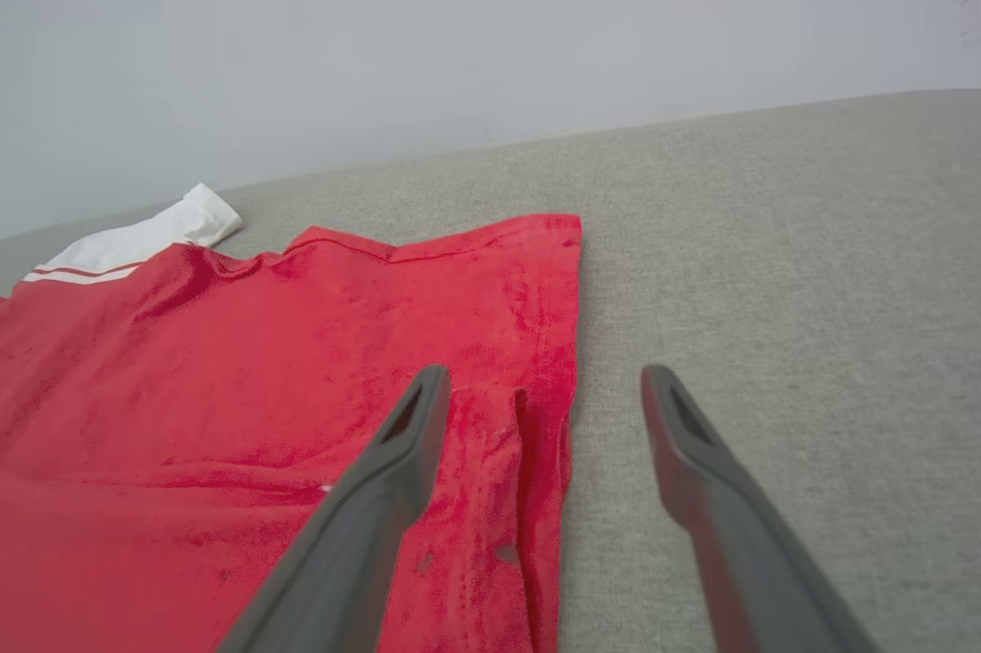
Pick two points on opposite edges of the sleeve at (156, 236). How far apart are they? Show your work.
Physical size: about 12.1 cm
Opposite edges: (62, 280), (228, 204)
Size in pixels = sqrt((228 - 62)^2 + (280 - 204)^2) = 183 px
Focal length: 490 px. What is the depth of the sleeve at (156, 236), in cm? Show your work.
Distance = focal length * physical size / size in pixels = 490 * 12.1 / 183 = 32.4 cm
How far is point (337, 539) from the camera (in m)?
0.067
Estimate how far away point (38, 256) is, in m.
0.404
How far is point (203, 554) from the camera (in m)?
0.171
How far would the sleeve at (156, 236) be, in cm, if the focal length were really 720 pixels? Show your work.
Distance = focal length * physical size / size in pixels = 720 * 12.1 / 183 = 47.6 cm
